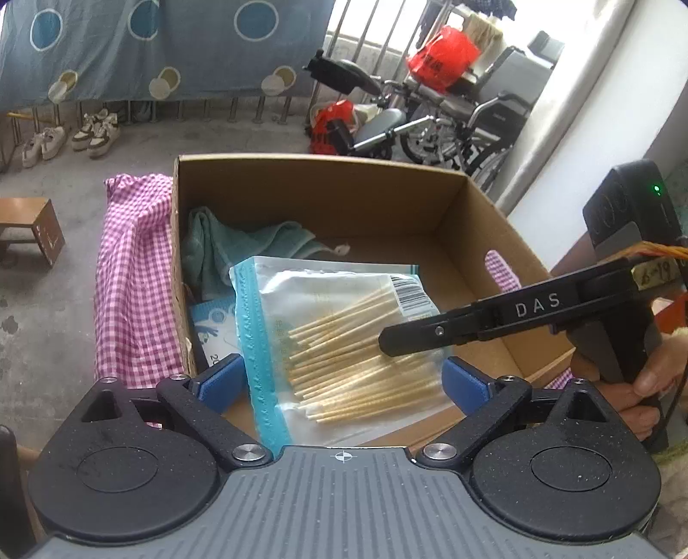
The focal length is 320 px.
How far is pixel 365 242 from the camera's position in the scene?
0.41 meters

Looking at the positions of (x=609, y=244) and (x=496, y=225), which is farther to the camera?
(x=496, y=225)

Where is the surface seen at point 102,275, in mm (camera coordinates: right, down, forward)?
(-234, -8, 247)

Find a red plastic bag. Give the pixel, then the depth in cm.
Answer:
[443, 56], 103.7 cm

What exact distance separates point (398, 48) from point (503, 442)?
1.92m

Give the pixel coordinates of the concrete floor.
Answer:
[47,327]

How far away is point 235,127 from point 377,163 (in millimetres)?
1406

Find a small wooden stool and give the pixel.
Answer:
(30, 228)

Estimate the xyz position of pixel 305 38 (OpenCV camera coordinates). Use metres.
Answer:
(-0.186, -1.161, 1.190)

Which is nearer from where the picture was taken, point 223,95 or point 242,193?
point 242,193

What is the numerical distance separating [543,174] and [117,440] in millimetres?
1189

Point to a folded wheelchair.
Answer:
(452, 125)

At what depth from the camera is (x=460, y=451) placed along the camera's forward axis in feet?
0.20

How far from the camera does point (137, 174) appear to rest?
1016 mm

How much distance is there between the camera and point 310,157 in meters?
0.30

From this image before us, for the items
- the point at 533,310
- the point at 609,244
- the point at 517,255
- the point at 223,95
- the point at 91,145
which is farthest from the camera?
the point at 223,95

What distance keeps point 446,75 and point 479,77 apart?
1.236 ft

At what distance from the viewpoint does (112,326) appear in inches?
8.30

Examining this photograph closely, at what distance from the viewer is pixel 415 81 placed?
46.46 inches

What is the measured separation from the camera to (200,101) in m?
1.32

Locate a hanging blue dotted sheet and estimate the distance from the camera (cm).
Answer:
(142,47), 91.2 cm

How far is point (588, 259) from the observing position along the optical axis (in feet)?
3.12
